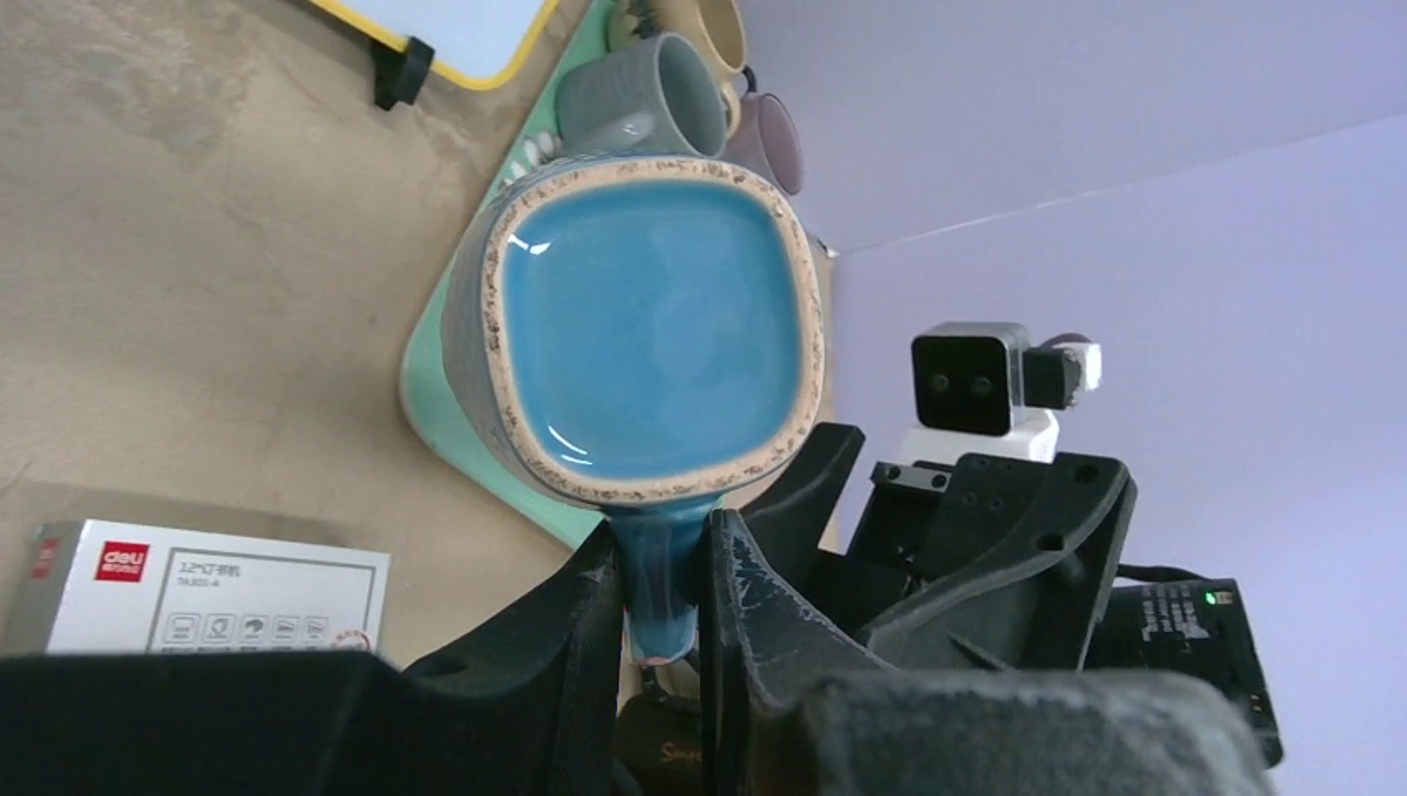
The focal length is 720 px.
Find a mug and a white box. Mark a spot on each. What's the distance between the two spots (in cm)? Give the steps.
Mug: at (632, 349), depth ≈ 10.8 cm
White box: at (130, 587), depth ≈ 23.1 cm
Difference in the image plane ≈ 19.2 cm
Depth difference = 23.1 − 10.8 = 12.3 cm
Straight-line distance = √(difference in the image plane² + depth difference²) = √(19.2² + 12.3²) = 22.8 cm
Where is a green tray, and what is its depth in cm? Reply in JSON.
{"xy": [437, 418], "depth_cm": 38.2}
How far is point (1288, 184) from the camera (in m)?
0.74
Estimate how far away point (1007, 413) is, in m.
0.27
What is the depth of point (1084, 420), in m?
0.79
